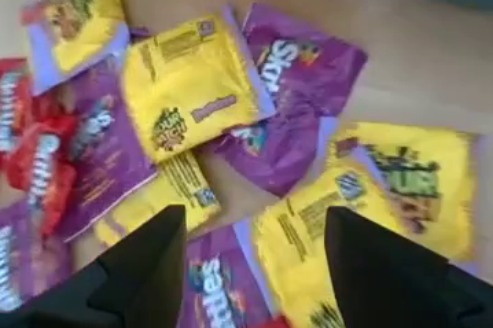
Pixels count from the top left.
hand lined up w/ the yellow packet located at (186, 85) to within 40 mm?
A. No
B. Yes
B
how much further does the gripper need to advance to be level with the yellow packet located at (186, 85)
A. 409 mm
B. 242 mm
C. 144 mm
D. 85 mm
C
